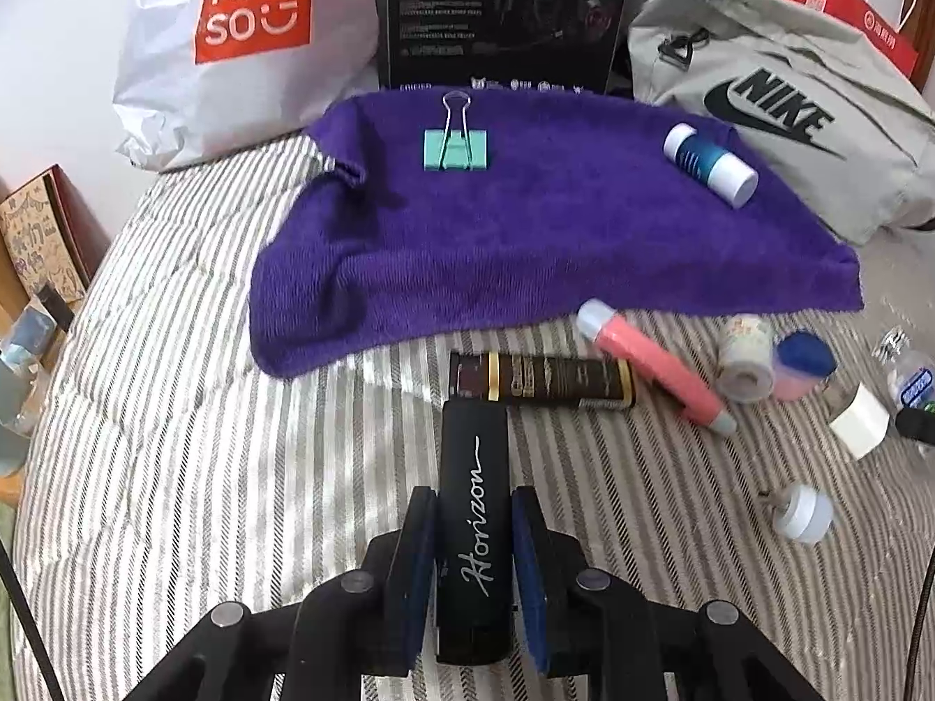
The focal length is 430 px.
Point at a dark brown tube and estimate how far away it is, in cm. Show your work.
Pixel: (542, 381)
Edges: (449, 375), (635, 382)
Size in pixels = sqrt((635 - 449)^2 + (382 - 375)^2) = 186 px
Physical size ≈ 7.7 cm
Depth = focal length * physical size / size in pixels = 430 * 7.7 / 186 = 17.8 cm
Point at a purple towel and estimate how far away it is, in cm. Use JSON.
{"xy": [549, 227], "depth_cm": 22.6}
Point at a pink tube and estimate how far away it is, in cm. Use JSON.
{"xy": [654, 363], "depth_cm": 17.4}
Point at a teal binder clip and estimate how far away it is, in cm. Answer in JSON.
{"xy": [456, 147], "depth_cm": 24.8}
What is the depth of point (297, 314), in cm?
15.2
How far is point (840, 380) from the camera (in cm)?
18.9
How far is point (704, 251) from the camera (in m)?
0.178
